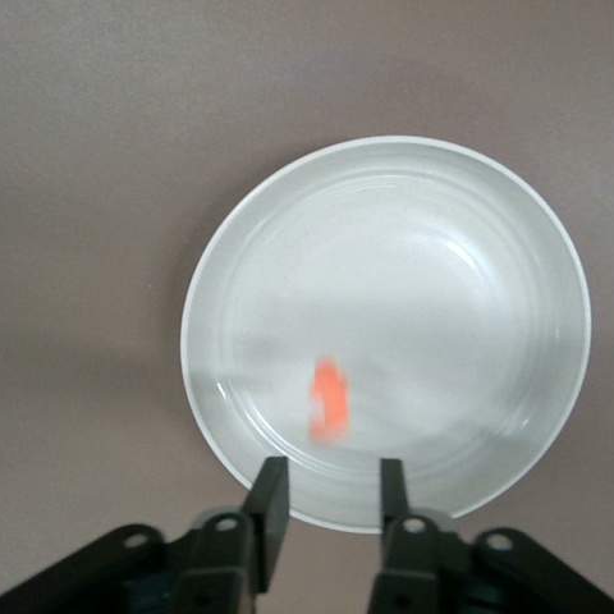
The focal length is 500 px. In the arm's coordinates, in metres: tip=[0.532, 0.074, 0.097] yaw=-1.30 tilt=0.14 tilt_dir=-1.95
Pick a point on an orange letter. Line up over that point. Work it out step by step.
Orange letter: pixel (329, 401)
Going straight down, the gripper lands at: (324, 386)
Error right in the picture ≈ 0.002 m
Error up in the picture ≈ -0.009 m
Picture right, in the arm's axes = (cos(yaw), sin(yaw)) = (cos(-1.30), sin(-1.30)) = (0.267, -0.964)
Picture up, in the arm's axes = (-sin(yaw), cos(yaw)) = (0.964, 0.267)
Move = error right × picture right + error up × picture up = 0.002 × (0.267, -0.964) + (-0.009) × (0.964, 0.267) = (-0.008, -0.004) m
Target = tip + move = (0.532, 0.074) + (-0.008, -0.004) = (0.524, 0.070) m
Length of the move = √((-0.008)² + (-0.004)²) = 0.009 m
Lined up before the move (within 0.02 m)? 0.009 < 0.02, so yes
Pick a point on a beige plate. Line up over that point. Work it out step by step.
Beige plate: pixel (468, 283)
Going straight down, the gripper lands at: (324, 386)
Error right in the picture ≈ 0.075 m
Error up in the picture ≈ 0.052 m
Picture right, in the arm's axes = (cos(yaw), sin(yaw)) = (cos(-1.30), sin(-1.30)) = (0.267, -0.964)
Picture up, in the arm's axes = (-sin(yaw), cos(yaw)) = (0.964, 0.267)
Move = error right × picture right + error up × picture up = 0.075 × (0.267, -0.964) + 0.052 × (0.964, 0.267) = (0.070, -0.058) m
Target = tip + move = (0.532, 0.074) + (0.070, -0.058) = (0.602, 0.016) m
Length of the move = √(0.070² + (-0.058)²) = 0.091 m
Lined up before the move (within 0.02 m)? 0.091 ≥ 0.02, so no
